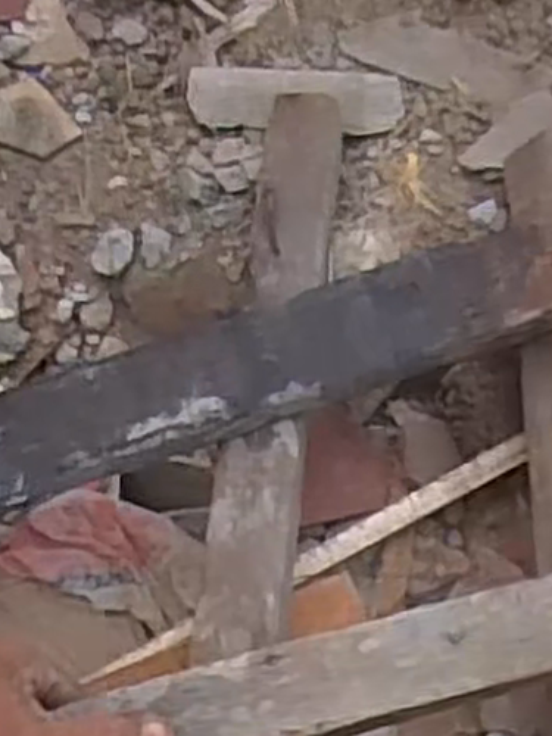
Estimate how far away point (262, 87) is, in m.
0.69
